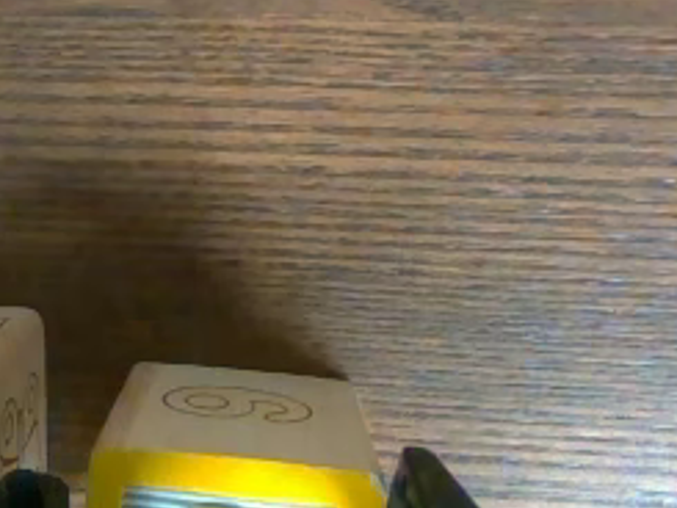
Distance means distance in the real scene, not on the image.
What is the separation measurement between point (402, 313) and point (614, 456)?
0.034m

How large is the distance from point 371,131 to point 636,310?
0.042 meters

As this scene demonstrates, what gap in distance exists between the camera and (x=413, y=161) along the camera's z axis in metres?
0.121

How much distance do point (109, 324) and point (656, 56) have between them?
80 millimetres

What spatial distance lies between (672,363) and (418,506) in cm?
6.1

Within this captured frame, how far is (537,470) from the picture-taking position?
0.421ft

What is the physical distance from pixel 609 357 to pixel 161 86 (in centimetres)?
6.9

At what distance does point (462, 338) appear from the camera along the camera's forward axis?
125 millimetres

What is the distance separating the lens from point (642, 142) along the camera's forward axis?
123 millimetres

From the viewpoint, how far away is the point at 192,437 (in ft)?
0.297

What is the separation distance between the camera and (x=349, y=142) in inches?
4.71

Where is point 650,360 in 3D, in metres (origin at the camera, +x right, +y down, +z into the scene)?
(0.040, 0.014, 0.127)

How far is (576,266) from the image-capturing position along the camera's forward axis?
124 mm

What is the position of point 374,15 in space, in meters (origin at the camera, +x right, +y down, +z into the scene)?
(0.004, -0.031, 0.117)

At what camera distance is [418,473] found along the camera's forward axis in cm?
8.5

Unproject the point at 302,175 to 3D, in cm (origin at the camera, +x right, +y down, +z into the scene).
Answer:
(-0.5, -1.1, 12.0)

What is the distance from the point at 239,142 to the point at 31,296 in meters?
0.036

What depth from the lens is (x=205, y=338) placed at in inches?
4.81
